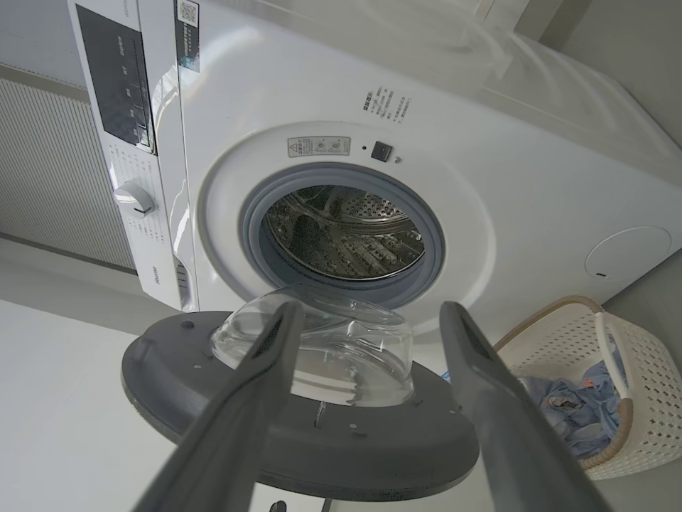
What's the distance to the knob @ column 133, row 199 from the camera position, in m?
around 0.519 m
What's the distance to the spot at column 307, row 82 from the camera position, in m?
around 0.371 m
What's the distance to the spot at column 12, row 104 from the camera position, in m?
around 1.373 m
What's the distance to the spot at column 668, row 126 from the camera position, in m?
around 0.548 m
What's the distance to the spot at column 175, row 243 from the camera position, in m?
around 0.594 m
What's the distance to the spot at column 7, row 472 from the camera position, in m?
around 1.084 m
